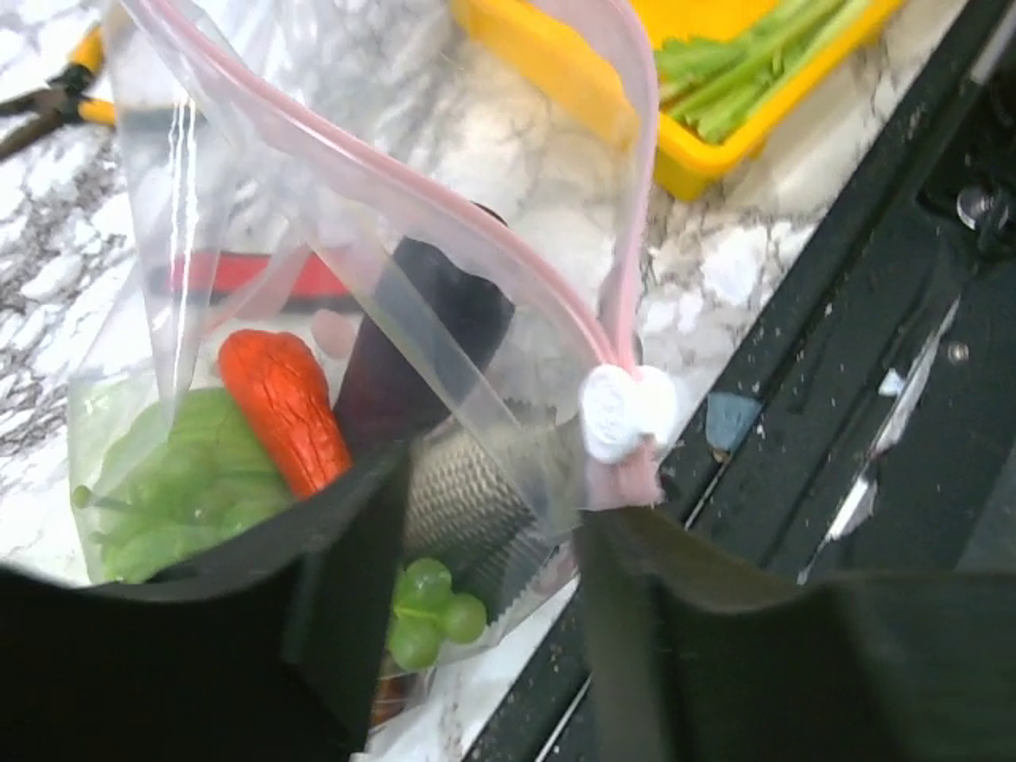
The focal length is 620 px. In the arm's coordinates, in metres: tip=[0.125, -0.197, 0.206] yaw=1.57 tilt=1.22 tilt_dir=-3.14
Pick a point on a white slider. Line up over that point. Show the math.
White slider: at (627, 410)
Going straight down, the gripper lands at: (509, 545)
Gap right in the picture: about 0.028 m
Gap up in the picture: about 0.001 m
Picture right, in the arm's axes = (cos(yaw), sin(yaw)) = (cos(1.57), sin(1.57)) = (0.001, 1.000)
Picture up, in the arm's axes = (-sin(yaw), cos(yaw)) = (-1.000, 0.001)
Move = gap right * picture right + gap up * picture up = 0.028 * (0.001, 1.000) + 0.001 * (-1.000, 0.001) = (-0.001, 0.028) m
New position = tip + move = (0.125, -0.197) + (-0.001, 0.028) = (0.124, -0.169) m
Length of the move = sqrt((-0.001)^2 + 0.028^2) = 0.028 m
Lined up before moving (within 0.02 m)? 0.028 >= 0.02, so no
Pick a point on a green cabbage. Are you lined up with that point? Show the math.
Green cabbage: at (167, 484)
Going straight down, the gripper lands at: (509, 545)
Gap right in the picture: about -0.134 m
Gap up in the picture: about 0.016 m
Picture right, in the arm's axes = (cos(yaw), sin(yaw)) = (cos(1.57), sin(1.57)) = (0.001, 1.000)
Picture up, in the arm's axes = (-sin(yaw), cos(yaw)) = (-1.000, 0.001)
Move = gap right * picture right + gap up * picture up = -0.134 * (0.001, 1.000) + 0.016 * (-1.000, 0.001) = (-0.016, -0.134) m
New position = tip + move = (0.125, -0.197) + (-0.016, -0.134) = (0.109, -0.331) m
Length of the move = sqrt((-0.016)^2 + (-0.134)^2) = 0.135 m
Lined up (within 0.02 m)? 0.135 >= 0.02, so no
